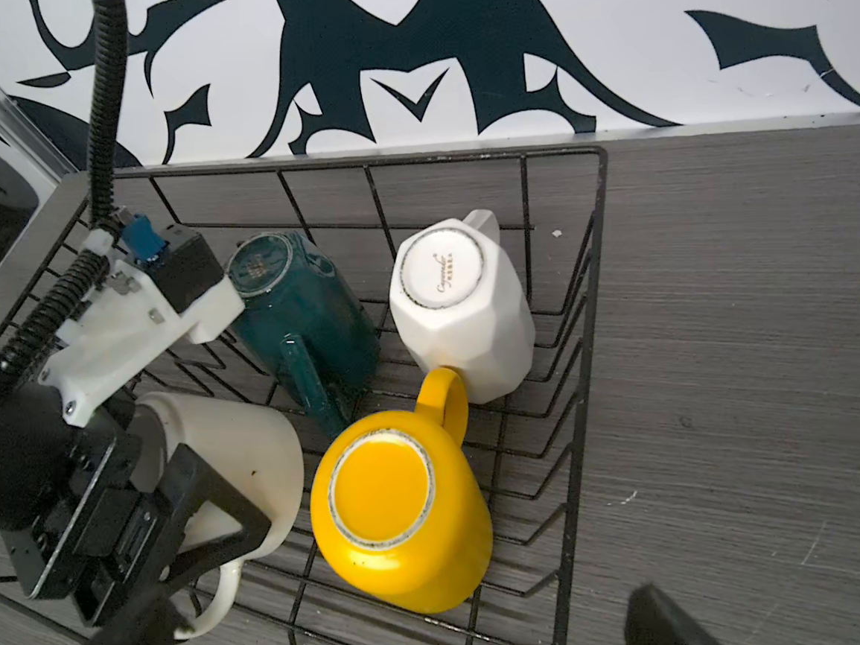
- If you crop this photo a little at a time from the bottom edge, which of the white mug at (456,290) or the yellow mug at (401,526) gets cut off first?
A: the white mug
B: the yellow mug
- B
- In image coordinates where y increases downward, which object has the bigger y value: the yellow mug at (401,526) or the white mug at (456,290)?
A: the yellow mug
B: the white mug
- A
